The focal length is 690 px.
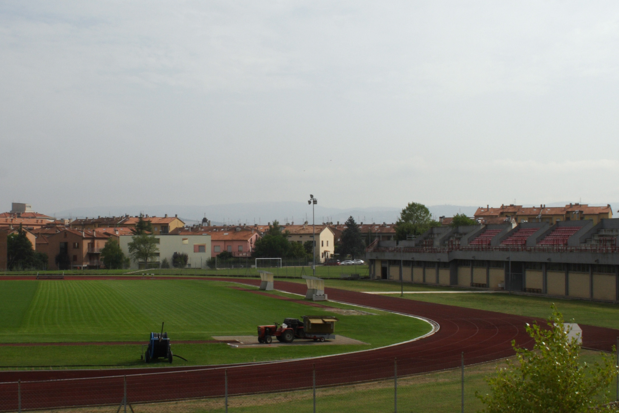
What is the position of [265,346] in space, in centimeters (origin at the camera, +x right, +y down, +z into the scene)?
(-233, 724, 3503)

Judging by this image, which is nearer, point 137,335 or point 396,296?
point 137,335

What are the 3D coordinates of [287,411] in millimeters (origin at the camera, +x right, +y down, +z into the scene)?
(-724, 6440, 21328)

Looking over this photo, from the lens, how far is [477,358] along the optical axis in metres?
33.3

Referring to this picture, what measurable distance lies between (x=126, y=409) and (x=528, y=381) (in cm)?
887

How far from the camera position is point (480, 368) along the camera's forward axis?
30701 mm

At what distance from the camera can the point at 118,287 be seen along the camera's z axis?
74.0 meters

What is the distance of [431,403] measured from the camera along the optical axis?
22719mm

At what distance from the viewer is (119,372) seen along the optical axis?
27.4 m

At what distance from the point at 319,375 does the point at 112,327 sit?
1787cm

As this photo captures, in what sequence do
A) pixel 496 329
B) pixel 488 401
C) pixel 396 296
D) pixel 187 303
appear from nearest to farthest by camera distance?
pixel 488 401
pixel 496 329
pixel 187 303
pixel 396 296

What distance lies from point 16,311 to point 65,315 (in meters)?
4.27

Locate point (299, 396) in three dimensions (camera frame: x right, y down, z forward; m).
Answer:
(-0.39, 6.67, 23.93)

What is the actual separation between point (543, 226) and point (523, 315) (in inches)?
1261

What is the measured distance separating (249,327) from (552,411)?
3411cm

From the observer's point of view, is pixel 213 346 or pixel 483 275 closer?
pixel 213 346

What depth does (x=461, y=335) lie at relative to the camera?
135ft

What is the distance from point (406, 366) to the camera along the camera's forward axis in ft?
100

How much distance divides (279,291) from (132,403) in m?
51.2

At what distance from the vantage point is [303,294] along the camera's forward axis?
7003 centimetres

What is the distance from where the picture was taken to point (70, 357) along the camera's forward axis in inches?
1196

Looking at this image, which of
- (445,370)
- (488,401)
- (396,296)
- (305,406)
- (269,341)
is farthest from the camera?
(396,296)

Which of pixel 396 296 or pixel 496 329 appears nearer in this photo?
pixel 496 329
